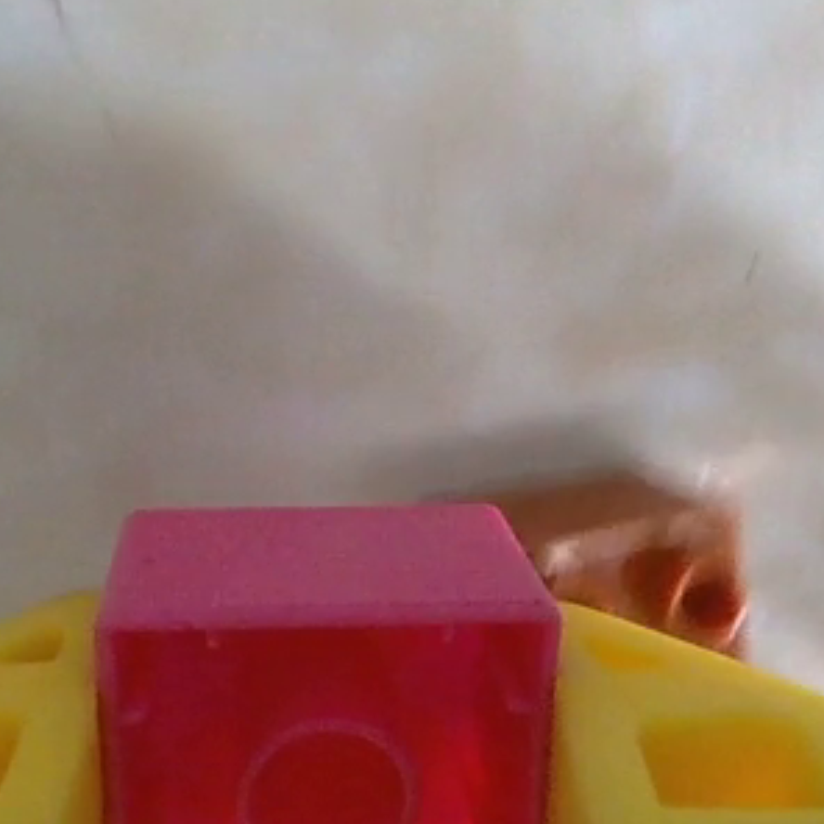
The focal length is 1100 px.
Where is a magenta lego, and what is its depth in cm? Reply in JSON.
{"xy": [327, 622], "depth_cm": 7.1}
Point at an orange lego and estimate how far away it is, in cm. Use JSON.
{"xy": [647, 558], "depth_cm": 11.8}
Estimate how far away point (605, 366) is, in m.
0.136
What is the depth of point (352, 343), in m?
0.128
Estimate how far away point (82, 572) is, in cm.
12.3
